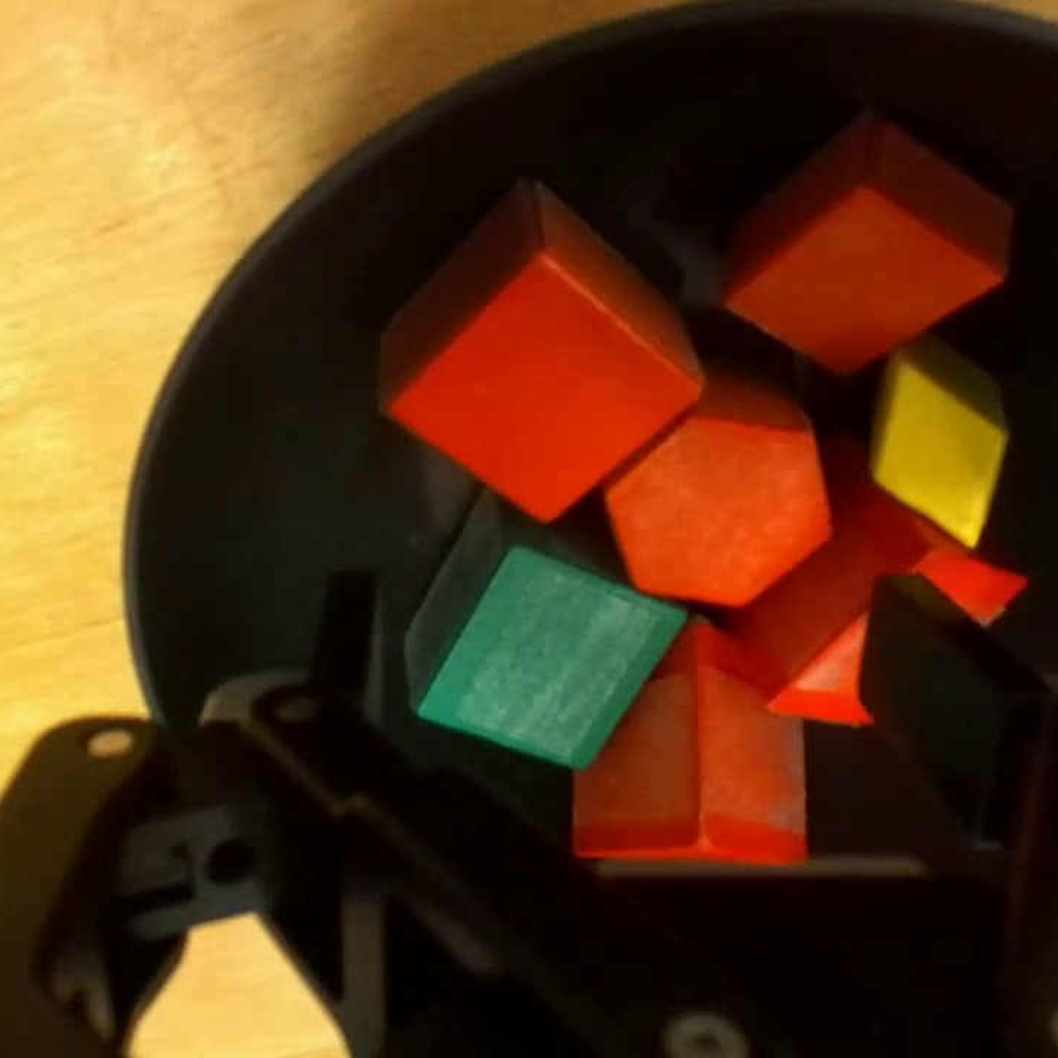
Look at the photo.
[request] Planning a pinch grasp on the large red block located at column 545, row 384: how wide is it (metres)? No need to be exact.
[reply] 0.04
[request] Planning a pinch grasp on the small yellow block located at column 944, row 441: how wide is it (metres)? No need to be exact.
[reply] 0.02
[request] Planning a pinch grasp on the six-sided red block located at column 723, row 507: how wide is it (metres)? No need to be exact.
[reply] 0.04
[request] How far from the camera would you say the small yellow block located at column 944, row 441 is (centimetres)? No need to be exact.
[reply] 18
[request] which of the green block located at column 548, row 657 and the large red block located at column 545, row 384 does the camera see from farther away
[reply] green block
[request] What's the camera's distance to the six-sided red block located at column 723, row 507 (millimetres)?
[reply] 180
